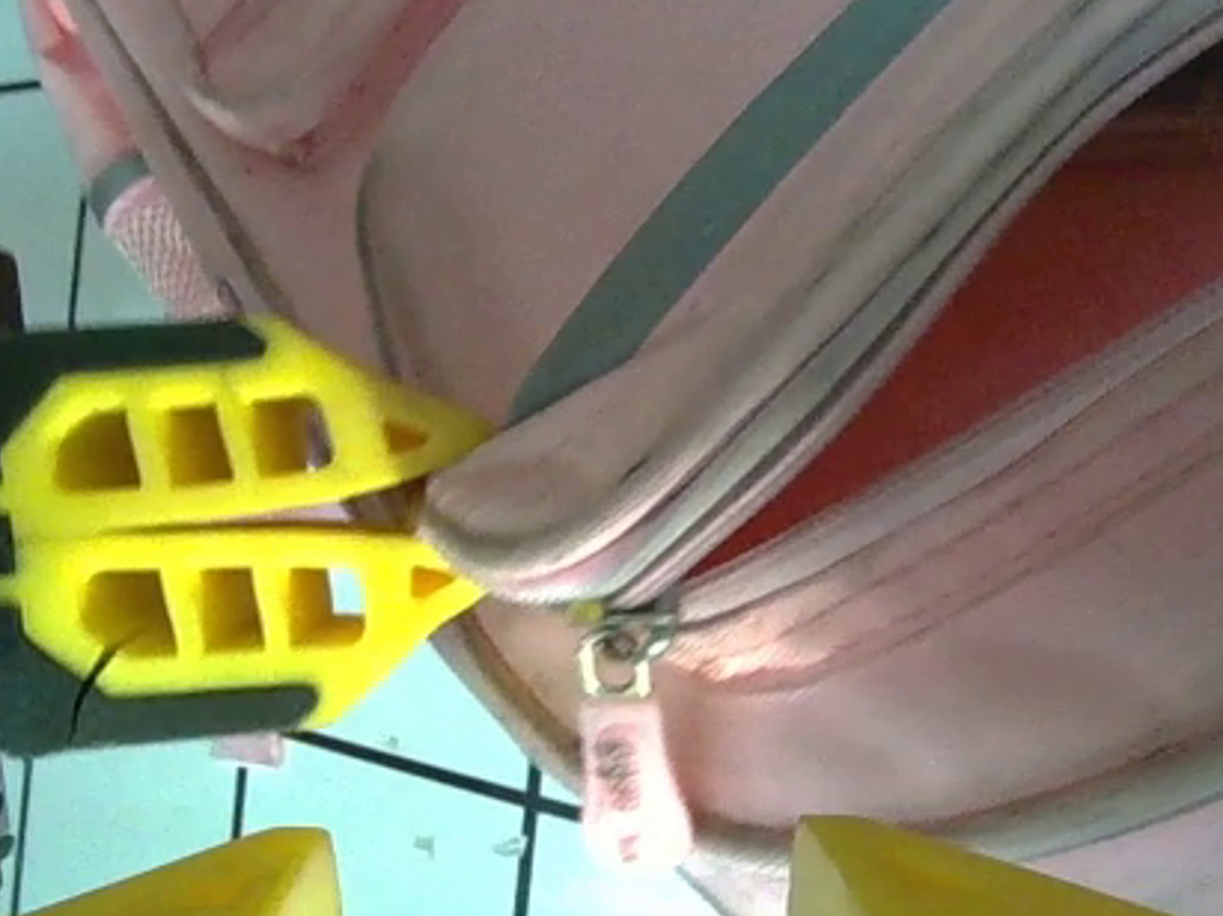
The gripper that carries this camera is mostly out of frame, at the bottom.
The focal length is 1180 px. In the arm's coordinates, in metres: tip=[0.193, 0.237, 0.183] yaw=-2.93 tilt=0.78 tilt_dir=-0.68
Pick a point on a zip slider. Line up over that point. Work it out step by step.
Zip slider: pixel (635, 816)
Going straight down, the gripper lands at: (818, 781)
Gap right in the image ~ -0.019 m
Gap up in the image ~ -0.004 m
Image right, in the arm's axes = (cos(yaw), sin(yaw)) = (cos(-2.93), sin(-2.93)) = (-0.978, -0.210)
Image up, in the arm's axes = (-sin(yaw), cos(yaw)) = (0.210, -0.978)
Move = gap right * image right + gap up * image up = -0.019 * (-0.978, -0.210) + (-0.004) * (0.210, -0.978) = (0.018, 0.008) m
Target = tip + move = (0.193, 0.237) + (0.018, 0.008) = (0.211, 0.245) m
Length of the move = sqrt(0.018**2 + 0.008**2) = 0.01970 m
Lined up before moving (within 0.02 m)? 0.01970 < 0.02, so yes
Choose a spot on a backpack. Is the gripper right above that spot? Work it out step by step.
Backpack: pixel (980, 489)
Going straight down, the gripper lands at: (818, 781)
Gap right in the image ~ 0.021 m
Gap up in the image ~ 0.034 m
Image right, in the arm's axes = (cos(yaw), sin(yaw)) = (cos(-2.93), sin(-2.93)) = (-0.978, -0.210)
Image up, in the arm's axes = (-sin(yaw), cos(yaw)) = (0.210, -0.978)
Move = gap right * image right + gap up * image up = 0.021 * (-0.978, -0.210) + 0.034 * (0.210, -0.978) = (-0.013, -0.038) m
Target = tip + move = (0.193, 0.237) + (-0.013, -0.038) = (0.180, 0.199) m
Length of the move = sqrt((-0.013)**2 + (-0.038)**2) = 0.040 m
Lined up (within 0.02 m)? 0.040 >= 0.02, so no
